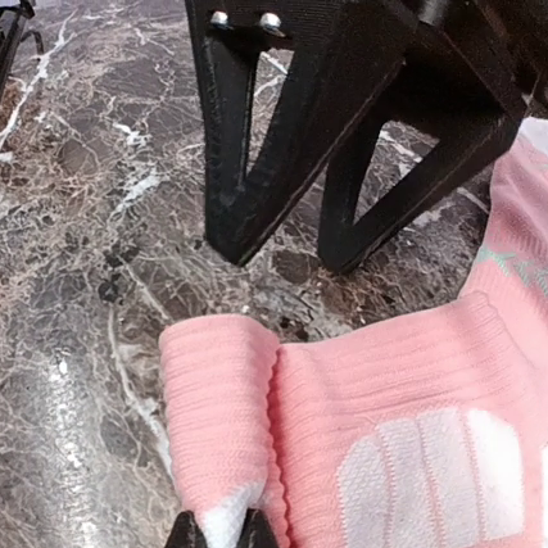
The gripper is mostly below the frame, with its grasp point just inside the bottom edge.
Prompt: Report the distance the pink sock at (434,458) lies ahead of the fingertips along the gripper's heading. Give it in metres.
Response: 0.015 metres

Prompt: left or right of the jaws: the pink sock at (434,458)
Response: Right

